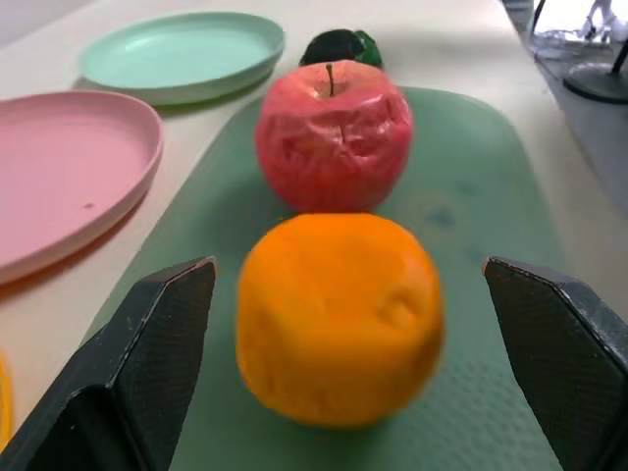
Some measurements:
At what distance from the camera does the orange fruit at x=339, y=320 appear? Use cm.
10.2cm.
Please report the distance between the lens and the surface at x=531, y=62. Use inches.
13.8in.
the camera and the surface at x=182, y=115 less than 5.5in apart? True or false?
False.
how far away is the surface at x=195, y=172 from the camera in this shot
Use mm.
250mm.
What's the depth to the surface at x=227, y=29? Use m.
0.432m.
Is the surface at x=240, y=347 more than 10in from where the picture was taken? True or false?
False.
